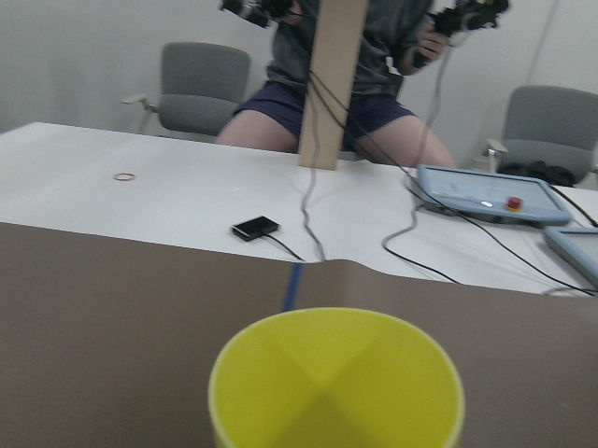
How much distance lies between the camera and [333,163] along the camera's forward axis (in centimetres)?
95.7

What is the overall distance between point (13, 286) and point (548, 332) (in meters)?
0.499

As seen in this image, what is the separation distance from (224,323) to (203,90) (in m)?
1.523

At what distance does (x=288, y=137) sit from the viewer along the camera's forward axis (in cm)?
109.7

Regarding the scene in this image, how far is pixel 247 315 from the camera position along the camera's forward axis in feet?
1.280

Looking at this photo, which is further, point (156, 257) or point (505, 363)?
point (156, 257)

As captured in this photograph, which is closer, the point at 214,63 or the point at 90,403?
the point at 90,403

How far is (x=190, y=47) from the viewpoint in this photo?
1675mm

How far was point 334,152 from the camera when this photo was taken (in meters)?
0.947

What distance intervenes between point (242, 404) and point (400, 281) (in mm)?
346

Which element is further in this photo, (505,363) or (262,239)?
(262,239)

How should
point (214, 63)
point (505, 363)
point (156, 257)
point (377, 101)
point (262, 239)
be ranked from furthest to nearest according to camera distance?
point (214, 63), point (377, 101), point (262, 239), point (156, 257), point (505, 363)

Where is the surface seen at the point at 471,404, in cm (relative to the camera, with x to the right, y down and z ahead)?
(13.0, 13.5, 32.6)

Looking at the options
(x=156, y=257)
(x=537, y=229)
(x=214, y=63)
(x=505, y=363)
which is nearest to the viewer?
(x=505, y=363)

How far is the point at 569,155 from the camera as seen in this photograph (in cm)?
186.3

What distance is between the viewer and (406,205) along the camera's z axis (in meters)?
0.821

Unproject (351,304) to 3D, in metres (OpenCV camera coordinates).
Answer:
(0.051, 0.076, 0.420)

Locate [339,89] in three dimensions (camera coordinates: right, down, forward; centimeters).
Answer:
(8.3, -28.1, 89.1)

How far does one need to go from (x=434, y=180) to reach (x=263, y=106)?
0.470m

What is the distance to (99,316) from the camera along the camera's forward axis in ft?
1.214

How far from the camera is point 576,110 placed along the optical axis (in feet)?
5.920

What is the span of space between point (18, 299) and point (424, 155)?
932mm

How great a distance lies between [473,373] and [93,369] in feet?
0.973
